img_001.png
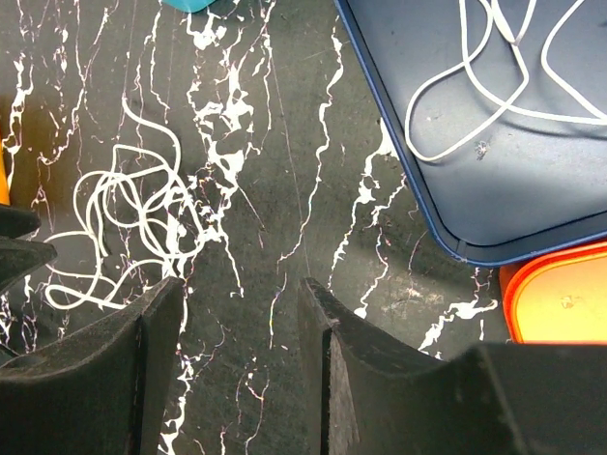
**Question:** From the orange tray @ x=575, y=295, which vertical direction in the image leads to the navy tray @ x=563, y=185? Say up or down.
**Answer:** up

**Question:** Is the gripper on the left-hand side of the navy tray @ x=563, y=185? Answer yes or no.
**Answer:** Yes.

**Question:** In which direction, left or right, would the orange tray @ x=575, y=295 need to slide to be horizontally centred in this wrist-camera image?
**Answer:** left

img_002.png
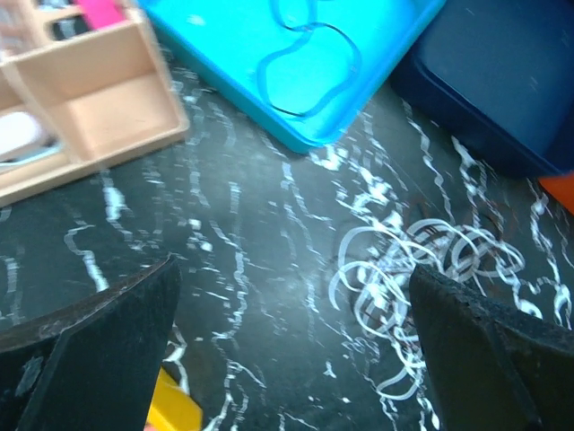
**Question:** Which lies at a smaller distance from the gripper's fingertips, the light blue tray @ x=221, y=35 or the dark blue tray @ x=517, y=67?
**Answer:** light blue tray

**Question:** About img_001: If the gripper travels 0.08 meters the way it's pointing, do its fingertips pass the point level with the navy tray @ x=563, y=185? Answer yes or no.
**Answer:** Yes.

